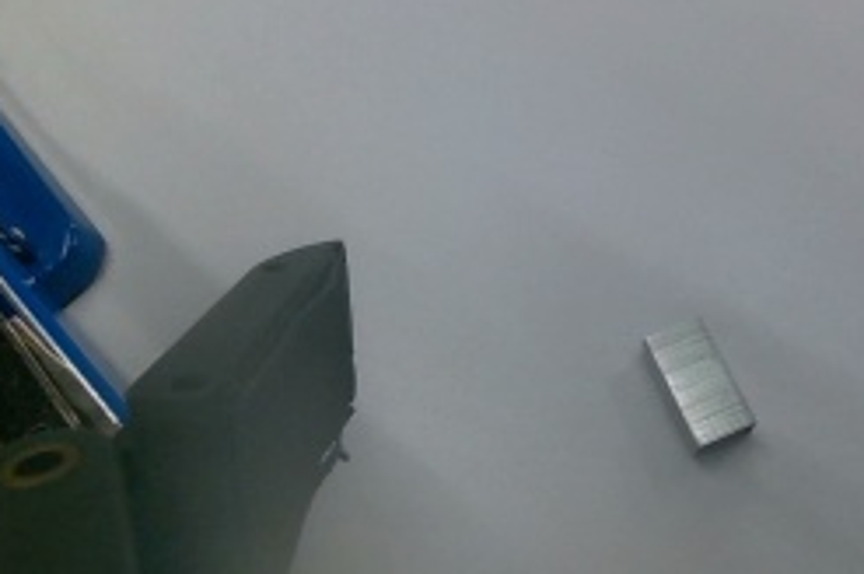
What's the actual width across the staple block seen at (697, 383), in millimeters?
12

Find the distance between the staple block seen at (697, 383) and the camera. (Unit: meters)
0.15

